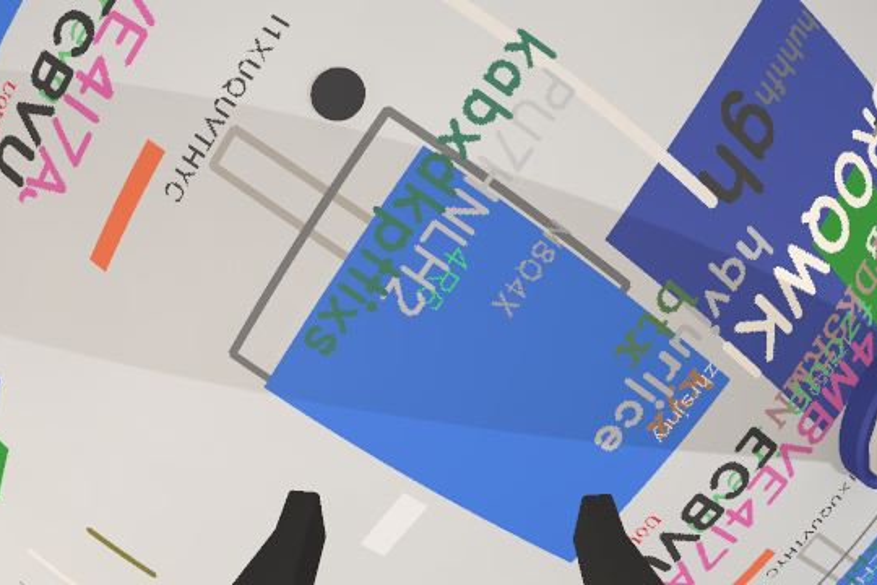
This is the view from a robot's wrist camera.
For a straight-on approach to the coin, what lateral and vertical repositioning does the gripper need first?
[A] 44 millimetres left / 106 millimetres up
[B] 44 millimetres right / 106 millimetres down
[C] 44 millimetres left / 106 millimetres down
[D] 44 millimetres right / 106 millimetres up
A
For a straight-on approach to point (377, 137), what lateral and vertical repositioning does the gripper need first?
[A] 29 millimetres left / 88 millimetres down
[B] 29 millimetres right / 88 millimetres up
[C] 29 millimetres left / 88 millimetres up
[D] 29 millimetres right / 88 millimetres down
C
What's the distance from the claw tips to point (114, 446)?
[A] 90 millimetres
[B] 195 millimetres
B
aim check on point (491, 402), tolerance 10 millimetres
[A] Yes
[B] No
B
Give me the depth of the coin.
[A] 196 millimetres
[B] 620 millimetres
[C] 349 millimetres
A
